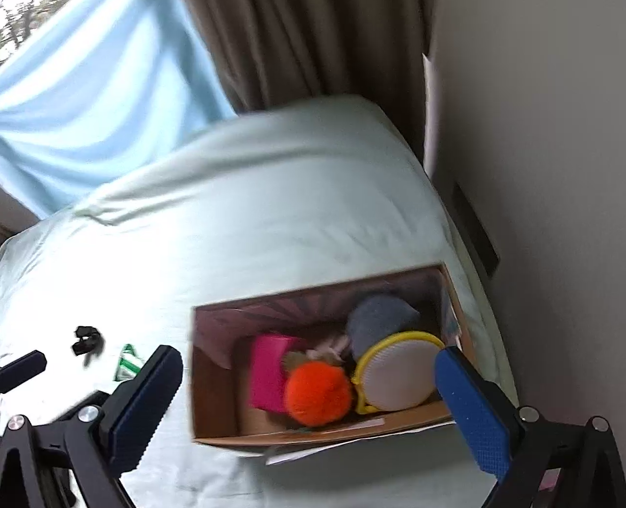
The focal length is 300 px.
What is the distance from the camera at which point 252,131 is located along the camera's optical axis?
1.989 feet

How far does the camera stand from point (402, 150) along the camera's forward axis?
1.698 ft

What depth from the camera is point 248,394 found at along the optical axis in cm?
35.9

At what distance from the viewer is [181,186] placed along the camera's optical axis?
0.61 meters

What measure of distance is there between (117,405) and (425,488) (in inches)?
13.75

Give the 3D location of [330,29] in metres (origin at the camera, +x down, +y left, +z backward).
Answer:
(-0.516, -0.042, -0.551)

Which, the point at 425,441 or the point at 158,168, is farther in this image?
the point at 158,168

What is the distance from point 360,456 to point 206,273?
366 mm

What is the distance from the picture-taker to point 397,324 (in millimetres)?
293

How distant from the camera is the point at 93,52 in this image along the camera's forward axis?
1.827 feet

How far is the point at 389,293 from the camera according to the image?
1.073 ft

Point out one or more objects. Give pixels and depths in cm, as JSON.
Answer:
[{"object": "green-and-white packet", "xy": [129, 363], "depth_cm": 39.4}, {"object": "small black clip", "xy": [87, 339], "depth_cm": 45.2}, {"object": "orange pom-pom", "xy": [317, 395], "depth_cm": 27.2}, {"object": "pink pouch", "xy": [268, 378], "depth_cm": 31.8}]

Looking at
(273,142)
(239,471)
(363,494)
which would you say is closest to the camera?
(363,494)

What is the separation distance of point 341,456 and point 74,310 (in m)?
0.63

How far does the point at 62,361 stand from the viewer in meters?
0.46

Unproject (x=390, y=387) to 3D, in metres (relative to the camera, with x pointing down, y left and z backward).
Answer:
(0.138, -0.081, -0.285)

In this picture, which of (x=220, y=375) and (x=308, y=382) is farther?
(x=220, y=375)

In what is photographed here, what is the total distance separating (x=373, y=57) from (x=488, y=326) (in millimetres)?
644
